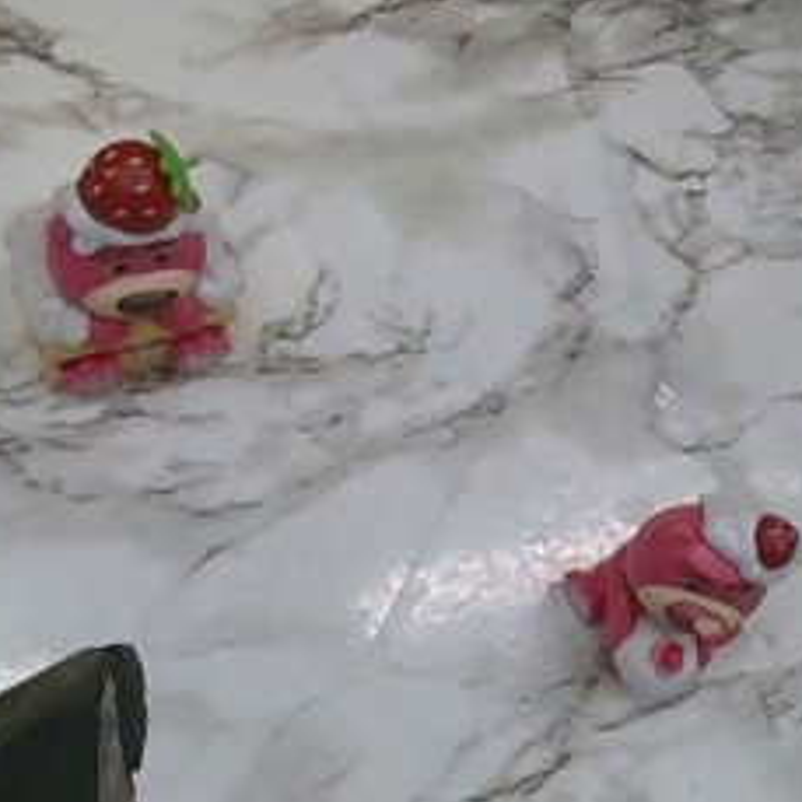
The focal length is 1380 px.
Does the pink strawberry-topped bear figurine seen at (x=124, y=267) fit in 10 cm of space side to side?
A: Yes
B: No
A

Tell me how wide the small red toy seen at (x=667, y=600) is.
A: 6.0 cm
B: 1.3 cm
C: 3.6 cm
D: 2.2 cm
C

